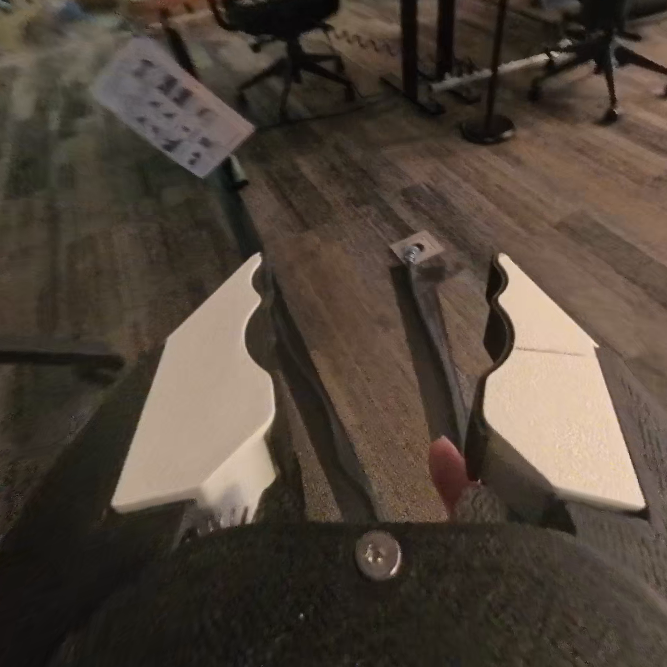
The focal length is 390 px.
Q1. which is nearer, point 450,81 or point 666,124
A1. point 666,124

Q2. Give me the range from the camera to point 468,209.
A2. roughly 1.37 m

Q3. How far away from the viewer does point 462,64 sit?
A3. roughly 1.78 m

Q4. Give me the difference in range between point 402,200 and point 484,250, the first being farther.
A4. roughly 0.22 m

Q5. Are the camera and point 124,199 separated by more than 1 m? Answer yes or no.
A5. yes

